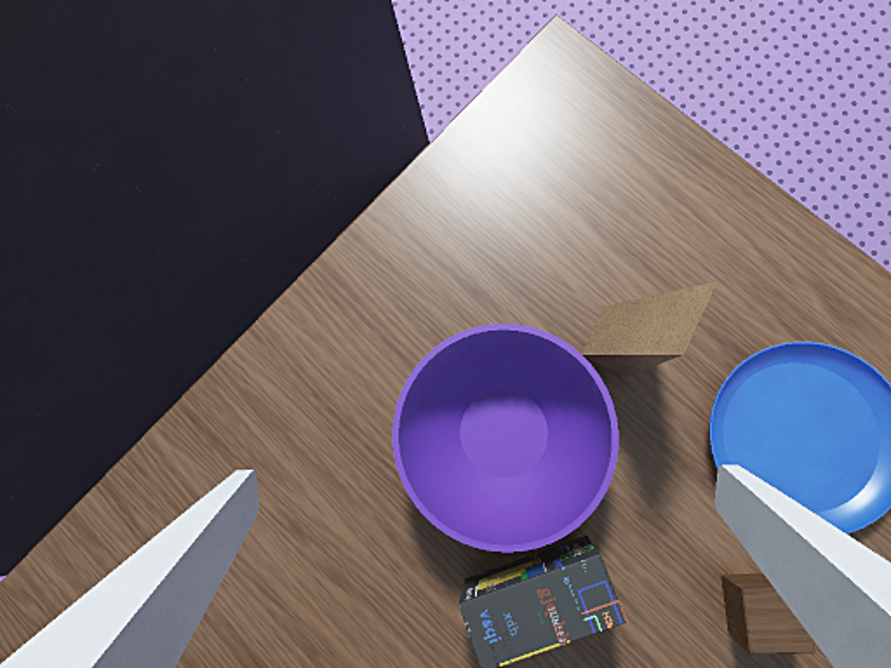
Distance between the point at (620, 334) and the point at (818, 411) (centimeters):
18
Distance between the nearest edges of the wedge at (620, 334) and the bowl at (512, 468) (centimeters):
2
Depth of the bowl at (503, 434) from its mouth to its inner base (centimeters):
7
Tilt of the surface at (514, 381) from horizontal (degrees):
42
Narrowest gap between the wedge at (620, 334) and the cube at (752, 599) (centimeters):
16
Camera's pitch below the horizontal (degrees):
80
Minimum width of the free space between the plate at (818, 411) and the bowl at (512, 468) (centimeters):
9
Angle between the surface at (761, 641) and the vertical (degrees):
90
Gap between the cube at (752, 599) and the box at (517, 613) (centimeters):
8
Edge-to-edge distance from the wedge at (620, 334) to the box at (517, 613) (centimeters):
13
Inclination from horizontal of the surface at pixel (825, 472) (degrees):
0
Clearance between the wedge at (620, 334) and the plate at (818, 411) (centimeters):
6
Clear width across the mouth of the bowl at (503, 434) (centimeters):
15
